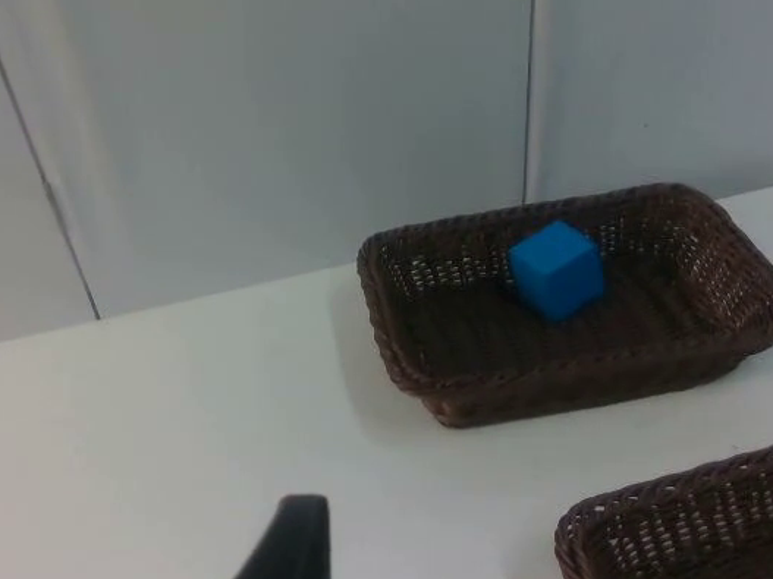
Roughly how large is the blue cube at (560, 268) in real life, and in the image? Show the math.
Real size ~ 7.1 cm
Endpoints: (519, 293), (597, 247)
Size in pixels = sqrt((597 - 519)**2 + (293 - 247)**2) = 91 px
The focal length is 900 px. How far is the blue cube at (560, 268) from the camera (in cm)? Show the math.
Depth = focal length * real size / size in pixels = 900 * 7.1 / 91 = 70.2 cm
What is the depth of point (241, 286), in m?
0.806
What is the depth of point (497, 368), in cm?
67.9
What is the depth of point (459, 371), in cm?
68.0
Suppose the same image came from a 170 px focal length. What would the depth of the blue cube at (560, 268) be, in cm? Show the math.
Depth = focal length * real size / size in pixels = 170 * 7.1 / 91 = 13.3 cm
